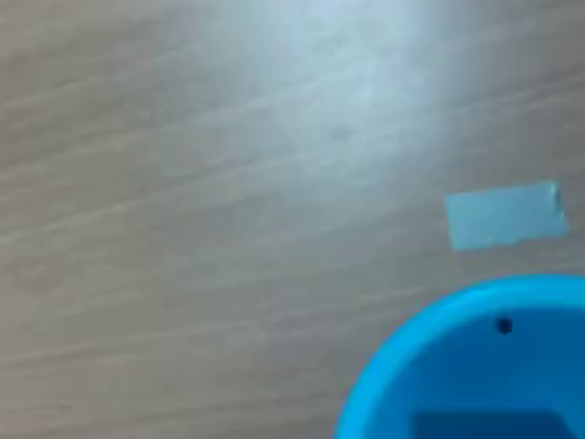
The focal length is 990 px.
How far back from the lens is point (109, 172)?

About 0.327 metres.

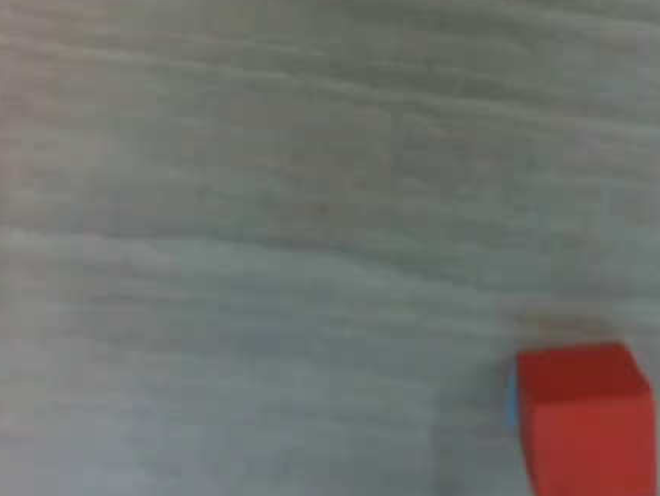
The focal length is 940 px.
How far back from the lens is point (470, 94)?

About 0.199 metres.

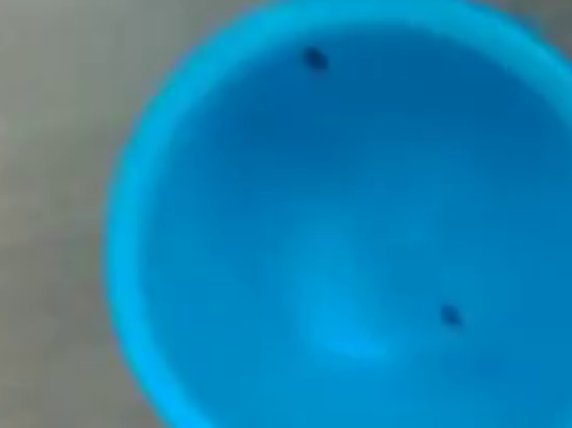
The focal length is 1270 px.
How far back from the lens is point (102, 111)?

About 0.303 metres.

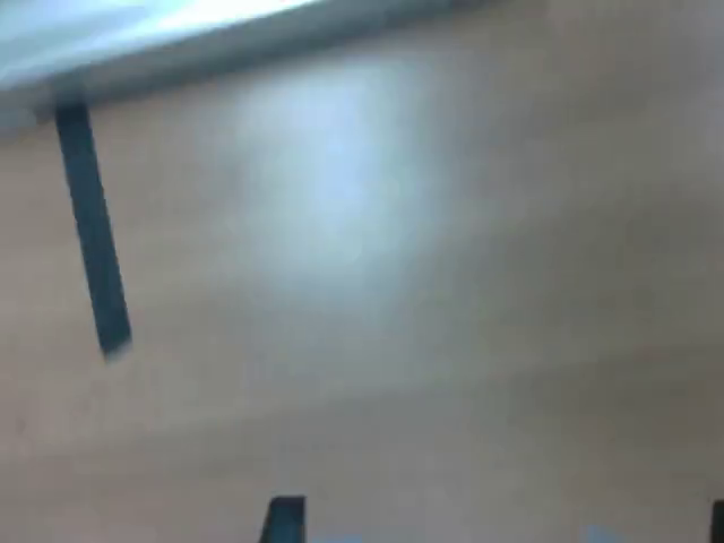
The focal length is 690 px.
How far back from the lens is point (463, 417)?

About 0.421 metres.

